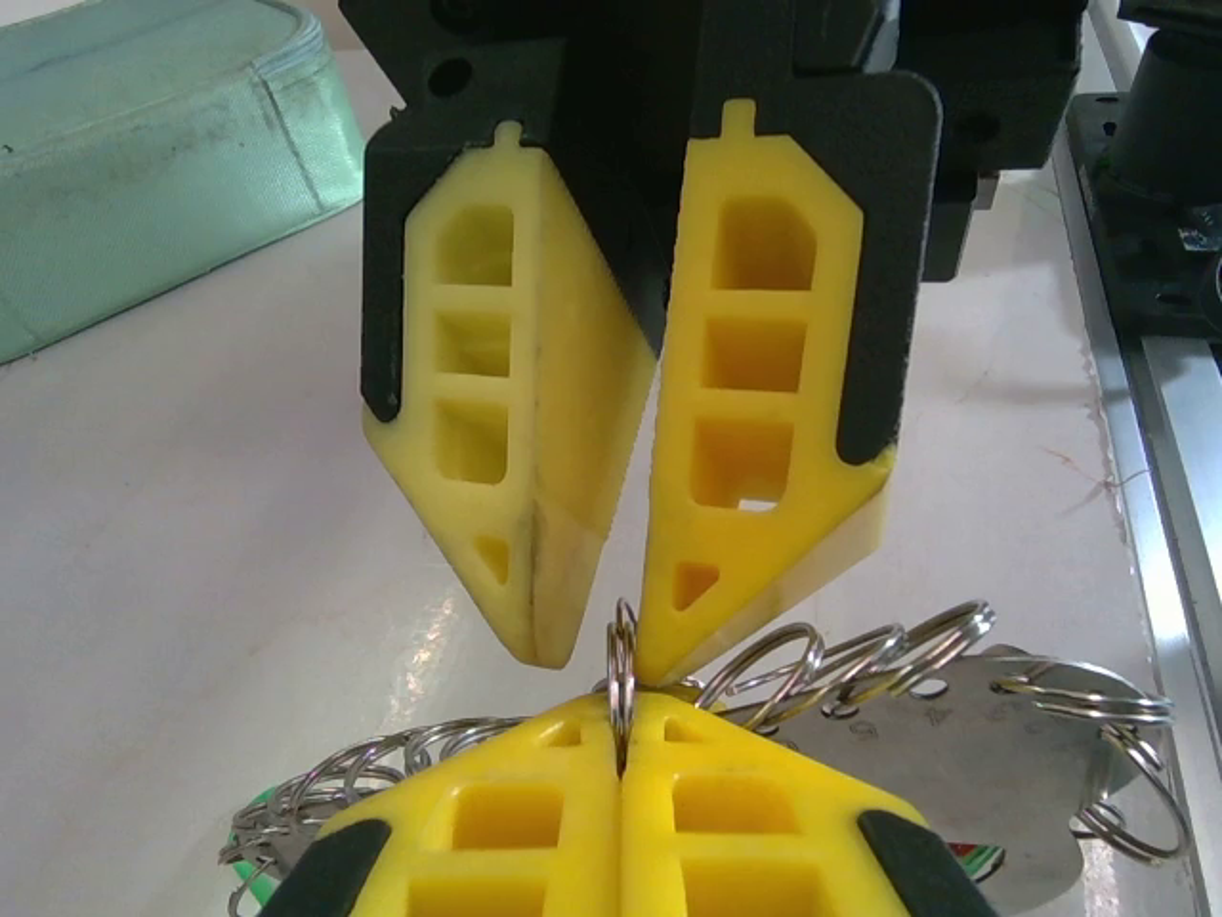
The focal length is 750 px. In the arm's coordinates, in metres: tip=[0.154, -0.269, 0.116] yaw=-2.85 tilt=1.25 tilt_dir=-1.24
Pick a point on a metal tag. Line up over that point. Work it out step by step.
Metal tag: at (991, 765)
Going straight down, the gripper lands: below the picture
Gap right in the picture ≈ 0.053 m
Gap up in the picture ≈ 0.007 m
Picture right, in the arm's axes = (cos(yaw), sin(yaw)) = (cos(-2.85), sin(-2.85)) = (-0.958, -0.287)
Picture up, in the arm's axes = (-sin(yaw), cos(yaw)) = (0.287, -0.958)
Move = gap right * picture right + gap up * picture up = 0.053 * (-0.958, -0.287) + 0.007 * (0.287, -0.958) = (-0.049, -0.022) m
Goal = tip + move = (0.154, -0.269) + (-0.049, -0.022) = (0.105, -0.291) m
Length of the move = sqrt((-0.049)^2 + (-0.022)^2) = 0.054 m
Lined up before moving (within 0.02 m)? 0.054 >= 0.02, so no
